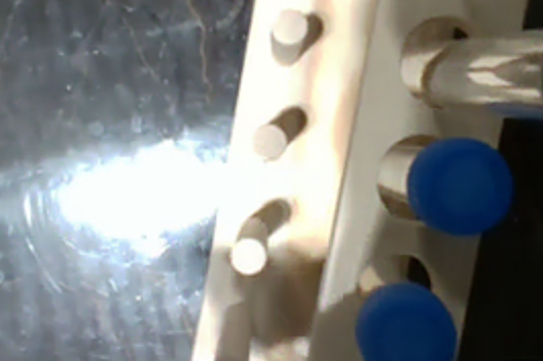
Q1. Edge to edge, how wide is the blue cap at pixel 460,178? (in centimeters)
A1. About 2 centimeters.

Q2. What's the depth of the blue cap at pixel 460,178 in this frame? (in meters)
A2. Approximately 0.19 meters.

